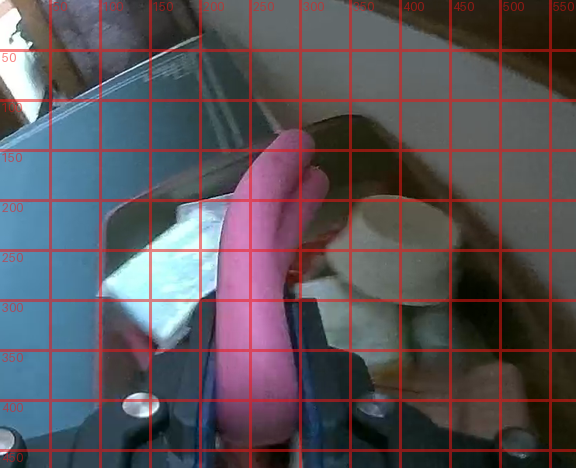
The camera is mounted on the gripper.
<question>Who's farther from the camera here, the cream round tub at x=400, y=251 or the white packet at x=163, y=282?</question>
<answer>the white packet</answer>
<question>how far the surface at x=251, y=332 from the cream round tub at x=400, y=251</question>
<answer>11.2 cm</answer>
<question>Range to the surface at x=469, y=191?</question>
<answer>19.5 cm</answer>
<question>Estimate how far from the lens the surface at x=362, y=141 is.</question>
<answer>27.9 cm</answer>
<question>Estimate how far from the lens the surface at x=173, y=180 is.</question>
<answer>27.9 cm</answer>
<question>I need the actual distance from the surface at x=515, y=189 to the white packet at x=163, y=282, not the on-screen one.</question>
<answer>16.2 cm</answer>
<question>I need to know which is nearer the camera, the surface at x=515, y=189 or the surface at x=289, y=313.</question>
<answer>the surface at x=289, y=313</answer>
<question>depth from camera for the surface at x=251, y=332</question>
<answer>9.7 cm</answer>
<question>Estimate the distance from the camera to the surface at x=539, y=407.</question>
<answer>17.4 cm</answer>
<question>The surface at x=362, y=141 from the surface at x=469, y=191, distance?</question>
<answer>9.7 cm</answer>
